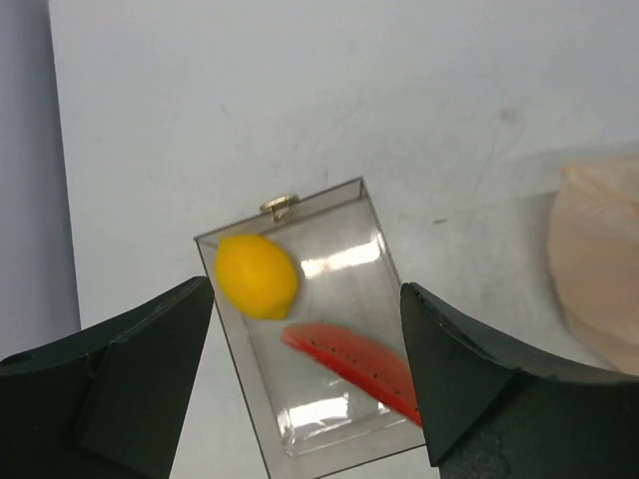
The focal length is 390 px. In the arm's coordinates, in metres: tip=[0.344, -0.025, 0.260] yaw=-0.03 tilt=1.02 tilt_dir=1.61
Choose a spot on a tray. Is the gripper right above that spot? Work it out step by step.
Tray: at (330, 423)
Going straight down, the gripper lands at: (339, 294)
Offset right in the picture ≈ -0.007 m
Offset up in the picture ≈ -0.124 m
Picture right, in the arm's axes = (cos(yaw), sin(yaw)) = (cos(-0.03), sin(-0.03)) = (1.000, -0.030)
Picture up, in the arm's axes = (-sin(yaw), cos(yaw)) = (0.030, 1.000)
Move = offset right · picture right + offset up · picture up = -0.007 · (1.000, -0.030) + (-0.124) · (0.030, 1.000) = (-0.011, -0.124) m
New position = tip + move = (0.344, -0.025) + (-0.011, -0.124) = (0.333, -0.149) m
Length of the move = √((-0.011)² + (-0.124)²) = 0.124 m
Lined up (within 0.02 m)? 0.124 ≥ 0.02, so no
